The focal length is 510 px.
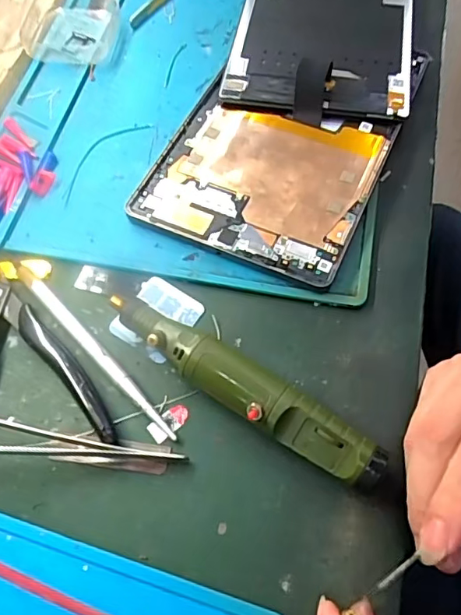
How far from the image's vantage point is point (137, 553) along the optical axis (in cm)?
22.6

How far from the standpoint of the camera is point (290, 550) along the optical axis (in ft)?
0.739

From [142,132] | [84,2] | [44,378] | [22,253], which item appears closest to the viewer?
[44,378]

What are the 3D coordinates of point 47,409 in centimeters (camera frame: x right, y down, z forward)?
(-9.1, 5.1, 25.8)

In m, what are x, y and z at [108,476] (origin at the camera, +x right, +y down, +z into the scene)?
(-0.057, 0.079, 0.241)

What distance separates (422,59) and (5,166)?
11.24 inches

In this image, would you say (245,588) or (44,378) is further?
(44,378)

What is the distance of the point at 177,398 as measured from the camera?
0.258 metres

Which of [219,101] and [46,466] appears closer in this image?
[46,466]

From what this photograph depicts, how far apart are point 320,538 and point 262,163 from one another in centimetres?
21.1

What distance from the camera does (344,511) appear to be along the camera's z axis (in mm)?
231

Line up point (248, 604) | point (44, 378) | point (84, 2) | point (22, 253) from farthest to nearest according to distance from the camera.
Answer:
point (84, 2) > point (22, 253) > point (44, 378) > point (248, 604)

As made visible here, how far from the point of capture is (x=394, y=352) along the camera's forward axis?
0.869 ft

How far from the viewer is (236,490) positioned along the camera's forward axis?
238 millimetres

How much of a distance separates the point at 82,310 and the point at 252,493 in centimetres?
13.3

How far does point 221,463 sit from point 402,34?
12.52 inches

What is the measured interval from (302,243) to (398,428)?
111mm

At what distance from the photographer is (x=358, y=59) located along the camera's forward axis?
347 millimetres

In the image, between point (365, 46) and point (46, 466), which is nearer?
point (46, 466)

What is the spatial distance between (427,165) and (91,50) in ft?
0.802

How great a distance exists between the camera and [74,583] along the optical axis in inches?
8.61

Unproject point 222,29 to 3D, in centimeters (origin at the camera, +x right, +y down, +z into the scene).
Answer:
(-0.6, -20.9, 38.6)

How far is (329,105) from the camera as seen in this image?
32.8cm
